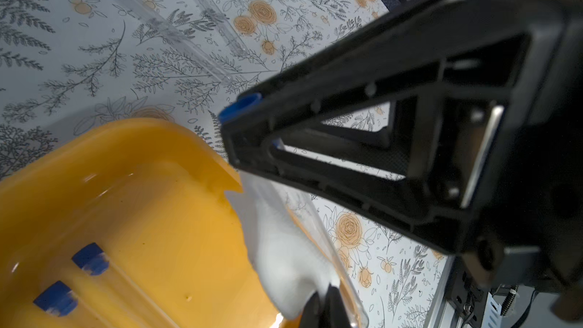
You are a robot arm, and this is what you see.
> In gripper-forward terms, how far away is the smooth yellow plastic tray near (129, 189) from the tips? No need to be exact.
roughly 11cm
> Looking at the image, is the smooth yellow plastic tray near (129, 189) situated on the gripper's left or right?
left
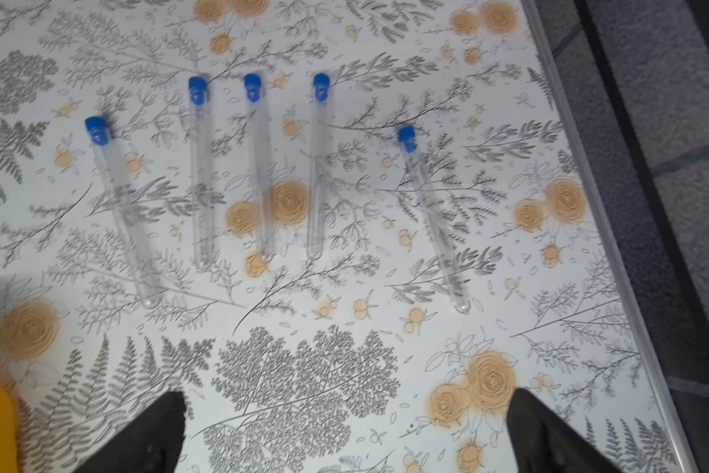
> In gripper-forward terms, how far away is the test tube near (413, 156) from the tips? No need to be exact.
roughly 24cm
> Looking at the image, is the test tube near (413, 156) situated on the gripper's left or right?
right
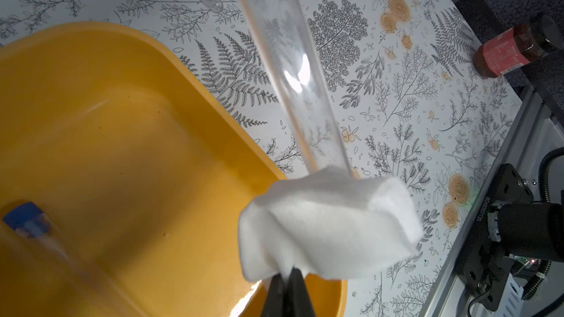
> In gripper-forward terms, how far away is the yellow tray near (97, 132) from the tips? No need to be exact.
roughly 10cm
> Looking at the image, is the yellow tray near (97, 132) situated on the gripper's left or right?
left
